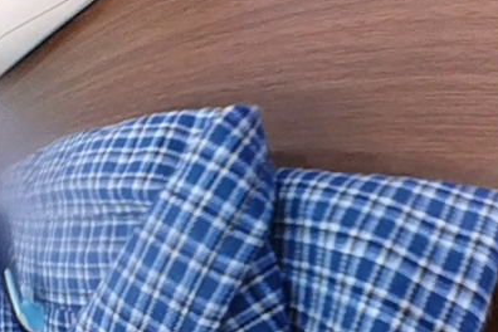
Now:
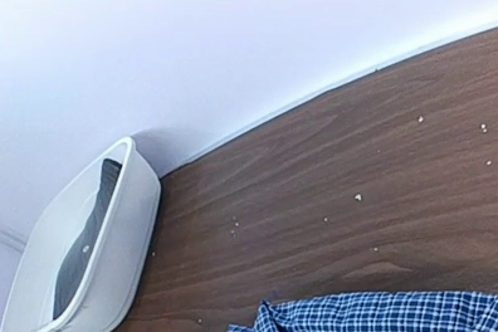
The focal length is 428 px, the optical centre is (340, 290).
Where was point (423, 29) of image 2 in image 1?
out of view
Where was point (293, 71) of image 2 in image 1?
out of view
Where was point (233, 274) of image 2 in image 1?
out of view
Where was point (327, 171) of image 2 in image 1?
out of view
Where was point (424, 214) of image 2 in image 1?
out of view
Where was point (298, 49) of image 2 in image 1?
out of view
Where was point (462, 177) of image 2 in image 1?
out of view
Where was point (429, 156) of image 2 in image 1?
out of view
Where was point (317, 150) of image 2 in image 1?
out of view
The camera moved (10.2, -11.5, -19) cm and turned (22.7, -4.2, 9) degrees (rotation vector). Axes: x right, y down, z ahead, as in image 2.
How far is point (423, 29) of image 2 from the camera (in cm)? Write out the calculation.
In image 1: out of view, so can't triangulate
Depth ≈ 37.4 cm
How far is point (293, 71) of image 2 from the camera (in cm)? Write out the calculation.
In image 1: out of view, so can't triangulate
Depth ≈ 43.3 cm
